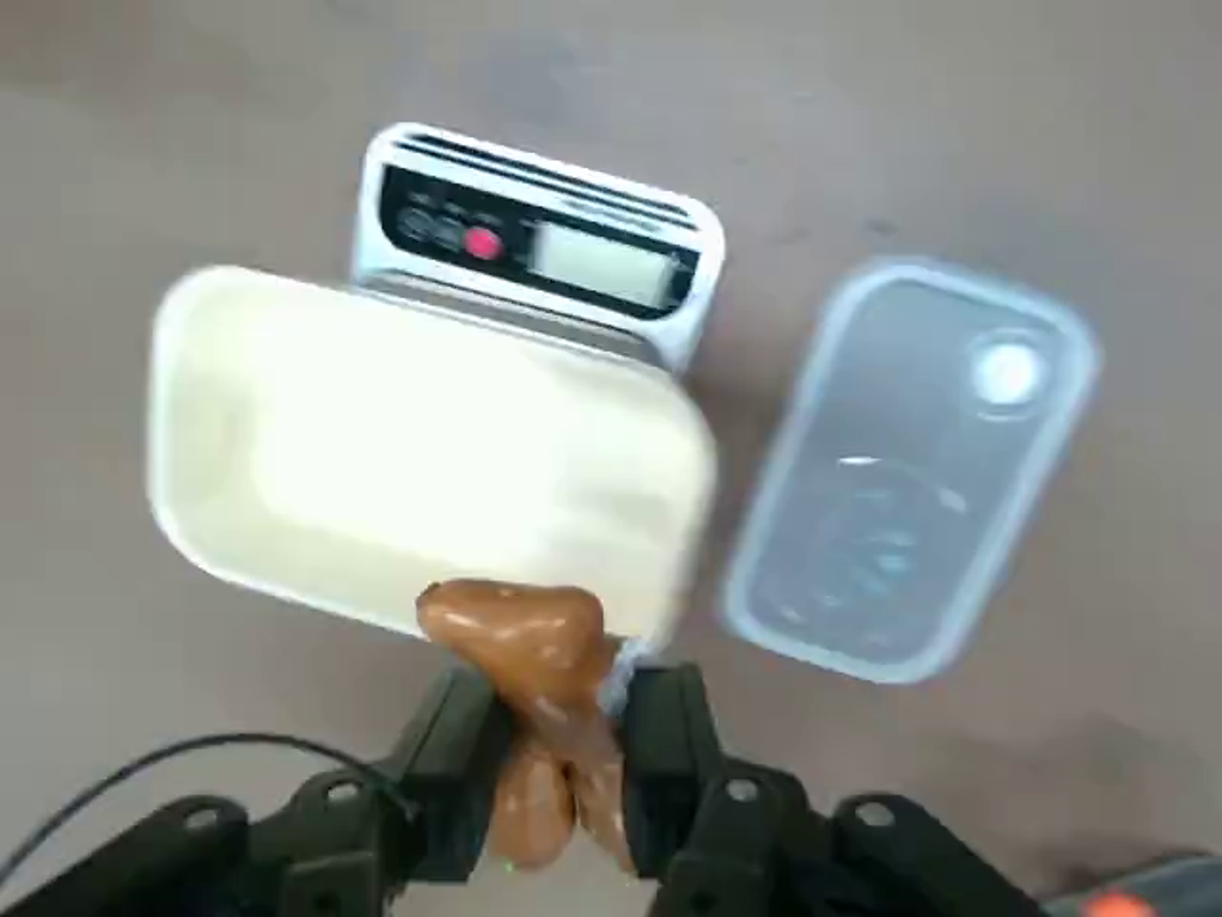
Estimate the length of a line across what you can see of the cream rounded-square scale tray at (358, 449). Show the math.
Actual size ≈ 20.1 cm
Edge pixels: (150, 412), (703, 530)
Size in pixels = √((703 − 150)² + (530 − 412)²) = 565 px
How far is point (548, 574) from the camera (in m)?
0.325
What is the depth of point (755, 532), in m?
0.348
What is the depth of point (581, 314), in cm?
31.1
